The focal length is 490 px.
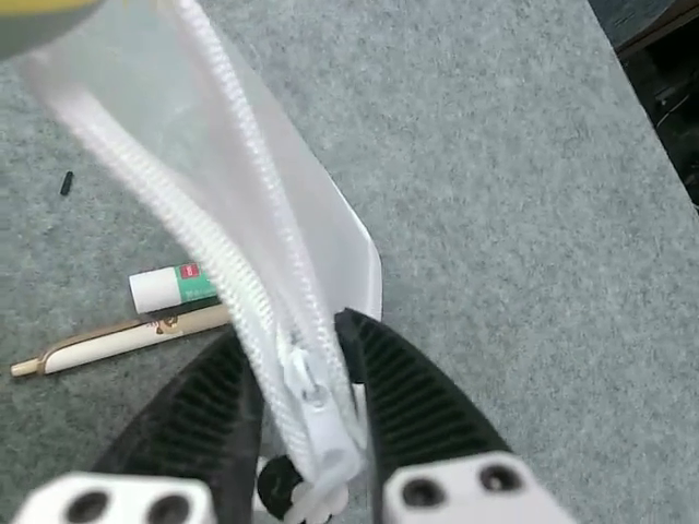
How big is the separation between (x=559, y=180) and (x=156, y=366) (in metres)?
0.291

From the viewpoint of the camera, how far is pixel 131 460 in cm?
8.0

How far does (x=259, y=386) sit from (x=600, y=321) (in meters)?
0.320

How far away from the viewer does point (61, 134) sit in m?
0.249

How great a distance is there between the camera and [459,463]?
77mm

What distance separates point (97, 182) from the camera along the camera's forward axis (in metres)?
0.252

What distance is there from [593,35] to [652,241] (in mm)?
165

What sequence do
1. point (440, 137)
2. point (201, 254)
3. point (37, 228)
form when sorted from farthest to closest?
point (440, 137) > point (37, 228) > point (201, 254)

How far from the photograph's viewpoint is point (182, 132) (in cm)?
9.9

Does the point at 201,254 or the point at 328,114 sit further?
the point at 328,114

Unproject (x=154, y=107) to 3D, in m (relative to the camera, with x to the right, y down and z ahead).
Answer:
(-0.037, -0.029, 0.097)

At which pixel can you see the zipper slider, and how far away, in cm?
(310, 397), 10.9 cm

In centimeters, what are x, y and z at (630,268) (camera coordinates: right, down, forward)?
(21.2, 0.9, 37.0)

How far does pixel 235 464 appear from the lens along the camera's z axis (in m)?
0.084

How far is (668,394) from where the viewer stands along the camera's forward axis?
0.369 m

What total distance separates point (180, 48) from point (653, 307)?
0.391 m

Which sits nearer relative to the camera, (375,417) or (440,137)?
(375,417)

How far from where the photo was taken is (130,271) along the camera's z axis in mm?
253
